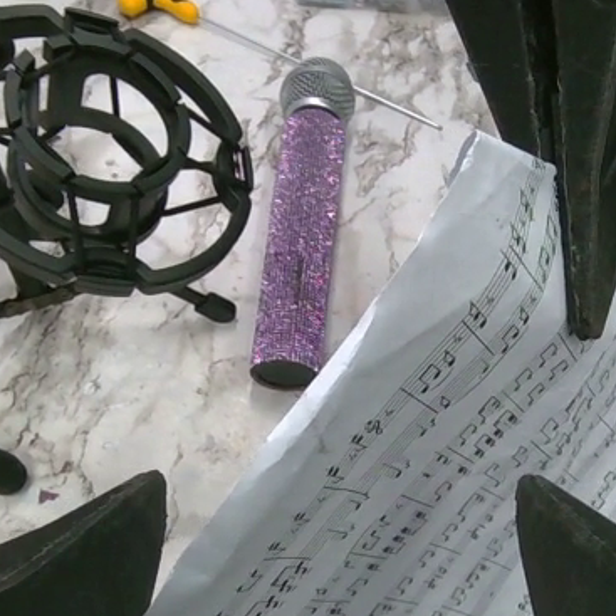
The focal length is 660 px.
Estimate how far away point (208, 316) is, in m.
0.374
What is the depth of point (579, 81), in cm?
14.4
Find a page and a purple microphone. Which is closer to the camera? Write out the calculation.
Page: at (482, 403), depth ≈ 16.4 cm
Purple microphone: at (318, 89), depth ≈ 42.3 cm
Depths: 16.4 < 42.3
Closer: page
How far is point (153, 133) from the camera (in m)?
0.440
